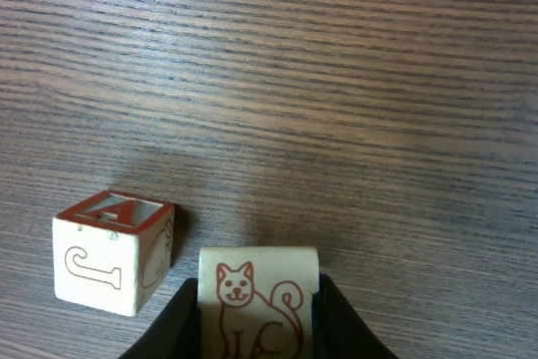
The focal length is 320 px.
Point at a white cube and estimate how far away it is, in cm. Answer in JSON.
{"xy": [113, 230], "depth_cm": 9.7}
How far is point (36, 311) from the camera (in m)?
0.151
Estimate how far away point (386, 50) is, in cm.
10.0
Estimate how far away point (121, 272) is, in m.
0.100
